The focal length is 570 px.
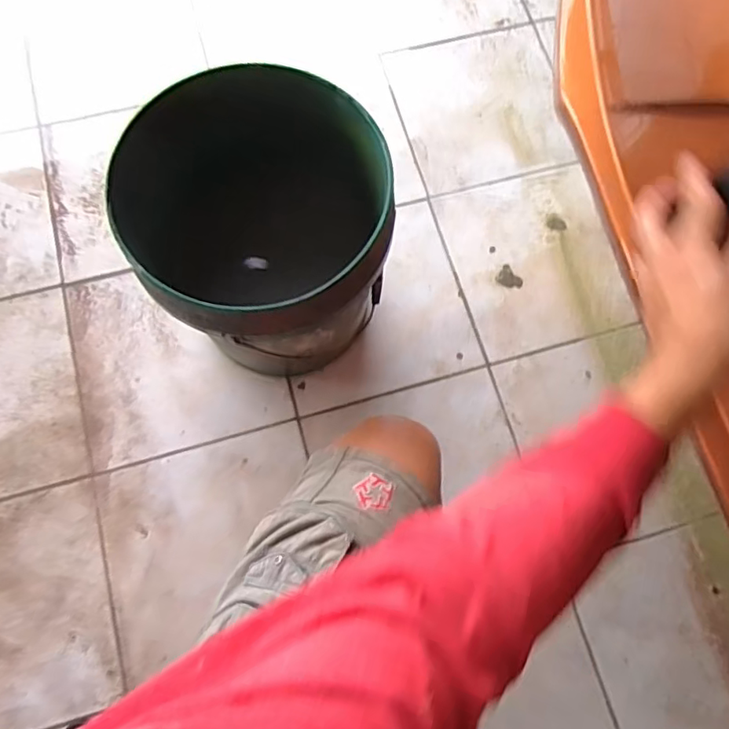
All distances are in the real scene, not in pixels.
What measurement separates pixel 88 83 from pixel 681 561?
4.038 ft

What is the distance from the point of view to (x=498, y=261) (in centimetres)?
92.2

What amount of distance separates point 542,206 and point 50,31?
0.94 meters

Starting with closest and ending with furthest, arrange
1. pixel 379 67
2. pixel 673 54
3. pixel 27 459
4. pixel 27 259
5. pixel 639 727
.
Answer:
pixel 673 54 → pixel 639 727 → pixel 27 459 → pixel 27 259 → pixel 379 67

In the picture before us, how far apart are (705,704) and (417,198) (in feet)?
2.74

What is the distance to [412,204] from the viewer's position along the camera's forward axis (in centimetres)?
94.5

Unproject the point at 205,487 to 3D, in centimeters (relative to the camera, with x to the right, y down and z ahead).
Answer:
(-22.7, 17.6, 81.5)

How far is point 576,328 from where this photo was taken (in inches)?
35.24

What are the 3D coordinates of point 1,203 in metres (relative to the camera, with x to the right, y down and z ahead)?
(-0.607, -0.269, 0.954)

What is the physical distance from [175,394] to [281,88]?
45.1 cm

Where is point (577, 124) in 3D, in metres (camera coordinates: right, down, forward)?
(0.212, -0.239, 0.559)

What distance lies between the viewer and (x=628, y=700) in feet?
2.48

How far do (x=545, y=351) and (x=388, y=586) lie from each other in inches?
25.04

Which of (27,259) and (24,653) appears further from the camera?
(27,259)

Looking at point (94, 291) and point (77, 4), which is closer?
point (94, 291)

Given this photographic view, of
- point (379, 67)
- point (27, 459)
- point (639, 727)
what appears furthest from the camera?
point (379, 67)

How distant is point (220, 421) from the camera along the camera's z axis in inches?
33.23

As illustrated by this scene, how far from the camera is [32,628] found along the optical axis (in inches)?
30.30

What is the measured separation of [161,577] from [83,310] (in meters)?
0.43

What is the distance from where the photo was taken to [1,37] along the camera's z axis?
1.13 metres

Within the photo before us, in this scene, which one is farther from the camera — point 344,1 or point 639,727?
point 344,1

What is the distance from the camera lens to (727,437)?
46.9cm

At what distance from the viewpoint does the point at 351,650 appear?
27.8 centimetres
